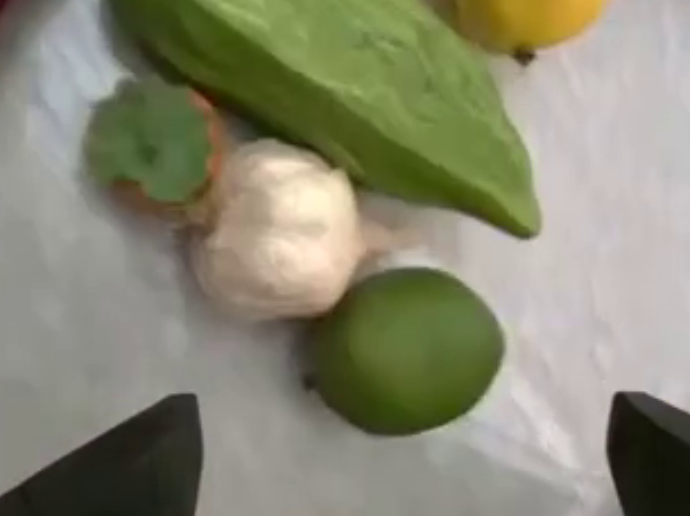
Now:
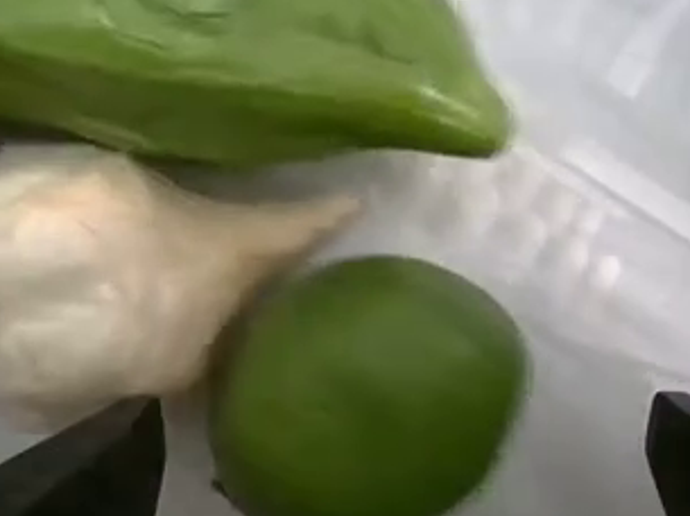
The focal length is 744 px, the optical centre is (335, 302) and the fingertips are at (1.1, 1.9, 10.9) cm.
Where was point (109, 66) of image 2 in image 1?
[376, 125]
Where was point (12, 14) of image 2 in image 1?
[341, 81]
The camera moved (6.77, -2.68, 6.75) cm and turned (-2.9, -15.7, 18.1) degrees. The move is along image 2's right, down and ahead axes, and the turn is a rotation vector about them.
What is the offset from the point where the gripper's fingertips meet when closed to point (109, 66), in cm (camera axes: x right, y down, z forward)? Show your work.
Match in image 1: (376, 125)
Lens distortion: small
With the camera's turn undone = (376, 125) rotated by (2.9, 15.7, -18.1) degrees = (519, 39)
Shift in x = 519 - 109 = 410 px
Pixels from centre = 519 - 335 = 184 px
Depth = (focal length * move right - pixels from centre * move ahead) / shift = (744 * 6.77 - 184 * 6.75) / 410 = (5036.88 - 1242) / 410 = 3794.88 / 410 = 9.3 cm
Right of the camera = (x - centre x) * depth / focal length = (109 - 335) * 9.3 / 744 = -2.8 cm
Down from the camera = (y - centre y) * depth / focal length = (66 - 302) * 9.3 / 744 = -3.0 cm
Offset = (right, down, depth) - fingertips = (-2.8, -3.0, 9.3) - (1.1, 1.9, 10.9) = (-3.9, -4.9, -1.6) cm
Between the fingers? no
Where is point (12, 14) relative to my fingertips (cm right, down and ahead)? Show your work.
Match in image 1: (341, 81)
Lens distortion: small
With the camera's turn undone = (341, 81) rotated by (2.9, 15.7, -18.1) degrees = (469, 10)
Shift in x = 469 - 12 = 457 px
Pixels from centre = 469 - 335 = 134 px
Depth = (focal length * move right - pixels from centre * move ahead) / shift = (744 * 6.77 - 134 * 6.75) / 457 = (5036.88 - 904.5) / 457 = 4132.38 / 457 = 9.0 cm
Right of the camera = (x - centre x) * depth / focal length = (12 - 335) * 9.0 / 744 = -3.9 cm
Down from the camera = (y - centre y) * depth / focal length = (14 - 302) * 9.0 / 744 = -3.5 cm
Offset = (right, down, depth) - fingertips = (-3.9, -3.5, 9.0) - (1.1, 1.9, 10.9) = (-5.0, -5.4, -1.9) cm
Between the fingers? no
